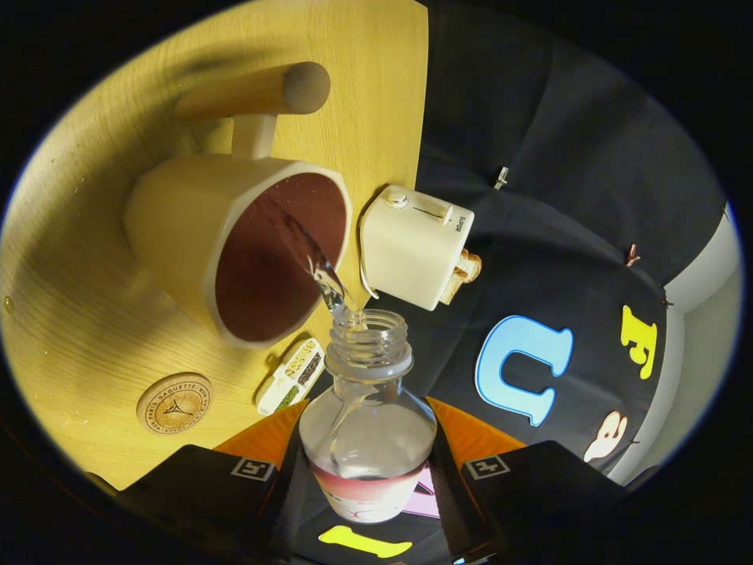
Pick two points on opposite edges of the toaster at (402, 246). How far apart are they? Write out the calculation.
Real size ≈ 15.8 cm
Edges: (359, 231), (457, 265)
Apparent size = √((457 − 359)² + (265 − 231)²) = 104 px
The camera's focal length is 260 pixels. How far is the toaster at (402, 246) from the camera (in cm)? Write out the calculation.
Distance from the camera = focal length × real size / apparent size = 260 × 15.8 / 104 = 39.5 cm
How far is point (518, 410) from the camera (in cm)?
52.3
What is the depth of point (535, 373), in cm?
56.7
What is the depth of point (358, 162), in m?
0.310
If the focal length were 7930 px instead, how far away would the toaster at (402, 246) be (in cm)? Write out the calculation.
Distance from the camera = focal length × real size / apparent size = 7930 × 15.8 / 104 = 1204.8 cm
